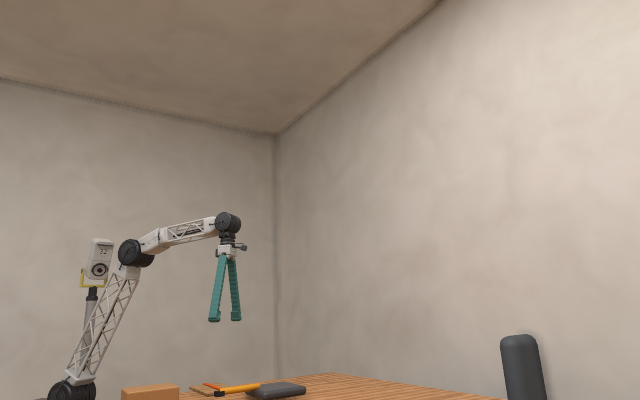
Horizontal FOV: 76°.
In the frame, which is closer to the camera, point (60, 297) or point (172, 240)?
point (172, 240)

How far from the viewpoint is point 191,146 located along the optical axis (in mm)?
3731

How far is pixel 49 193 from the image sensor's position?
119.20 inches

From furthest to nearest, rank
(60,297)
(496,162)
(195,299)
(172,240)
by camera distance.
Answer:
(195,299)
(60,297)
(496,162)
(172,240)

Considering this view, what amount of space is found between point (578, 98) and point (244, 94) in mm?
2463

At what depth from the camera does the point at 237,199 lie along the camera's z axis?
3848mm

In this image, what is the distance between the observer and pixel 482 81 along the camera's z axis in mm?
2158

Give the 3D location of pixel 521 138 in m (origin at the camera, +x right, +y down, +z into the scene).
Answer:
(0.958, -0.293, 1.934)

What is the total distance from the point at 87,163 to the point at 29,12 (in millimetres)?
1152

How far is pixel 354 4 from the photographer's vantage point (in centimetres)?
247.8

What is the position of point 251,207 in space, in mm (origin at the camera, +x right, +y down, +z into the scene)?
(-658, 72, 3907)

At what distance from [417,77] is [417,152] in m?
0.490

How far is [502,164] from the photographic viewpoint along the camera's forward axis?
2.002 metres

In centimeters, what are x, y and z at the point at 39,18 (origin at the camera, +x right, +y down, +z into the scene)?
(-171.1, -110.7, 248.0)

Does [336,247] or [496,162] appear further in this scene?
[336,247]

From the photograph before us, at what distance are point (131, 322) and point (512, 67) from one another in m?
3.077

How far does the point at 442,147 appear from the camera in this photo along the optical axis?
92.01 inches

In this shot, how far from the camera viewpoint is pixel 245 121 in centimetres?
389.0

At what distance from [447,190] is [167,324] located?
2.399 meters

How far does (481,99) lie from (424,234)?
805 millimetres

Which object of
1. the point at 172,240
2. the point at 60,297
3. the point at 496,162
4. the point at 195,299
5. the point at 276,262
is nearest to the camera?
the point at 172,240

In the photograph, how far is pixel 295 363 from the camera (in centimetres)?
341.4

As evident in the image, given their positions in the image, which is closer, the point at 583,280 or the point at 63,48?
the point at 583,280
